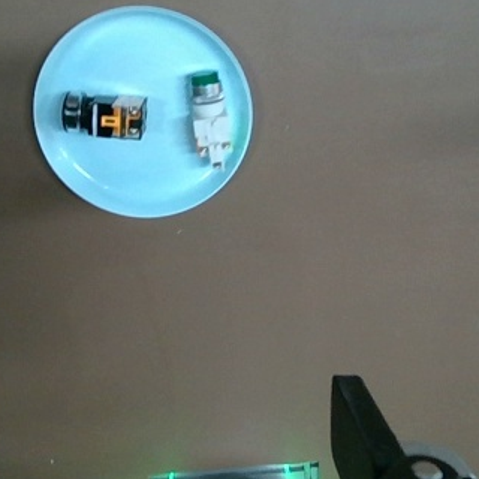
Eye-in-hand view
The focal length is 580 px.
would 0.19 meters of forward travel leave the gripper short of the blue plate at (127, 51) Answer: yep
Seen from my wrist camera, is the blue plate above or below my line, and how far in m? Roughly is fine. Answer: 0.13 meters up
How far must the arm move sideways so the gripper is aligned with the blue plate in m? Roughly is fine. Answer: 0.05 meters left
